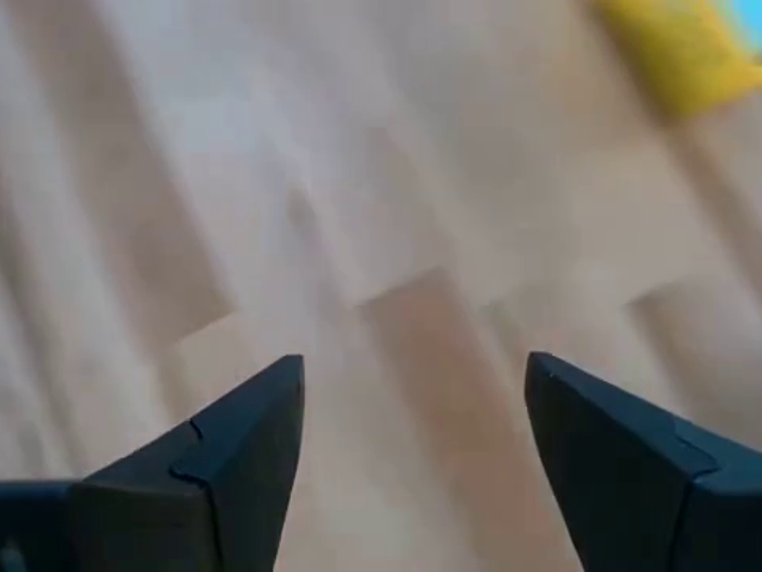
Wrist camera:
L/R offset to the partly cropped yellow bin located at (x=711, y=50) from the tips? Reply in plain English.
That's 10.0 centimetres right.

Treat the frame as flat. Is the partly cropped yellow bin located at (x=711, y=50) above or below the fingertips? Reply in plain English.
The partly cropped yellow bin located at (x=711, y=50) appears above the fingertips in the frame.

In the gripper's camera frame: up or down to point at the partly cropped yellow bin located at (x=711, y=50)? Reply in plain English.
Shift up, then it points at the partly cropped yellow bin located at (x=711, y=50).

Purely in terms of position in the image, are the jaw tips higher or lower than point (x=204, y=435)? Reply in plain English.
The jaw tips are higher in the image.

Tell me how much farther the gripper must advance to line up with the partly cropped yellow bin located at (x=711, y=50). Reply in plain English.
Estimated 8.6 centimetres.

